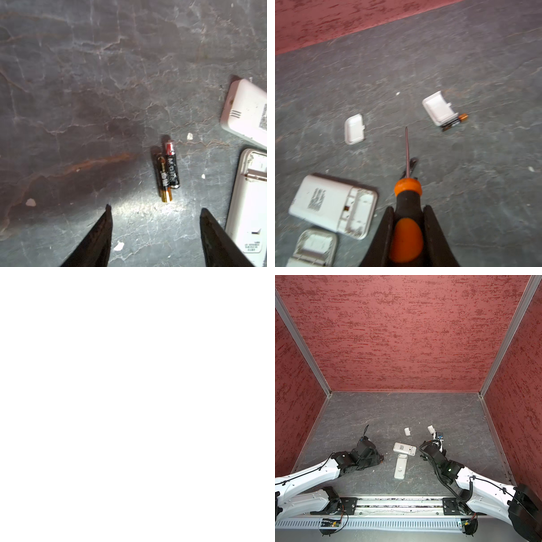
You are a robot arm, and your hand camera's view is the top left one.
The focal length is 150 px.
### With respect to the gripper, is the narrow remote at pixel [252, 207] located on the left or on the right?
Looks like right.

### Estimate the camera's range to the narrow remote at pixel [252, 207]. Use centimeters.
I'd estimate 16.5cm.

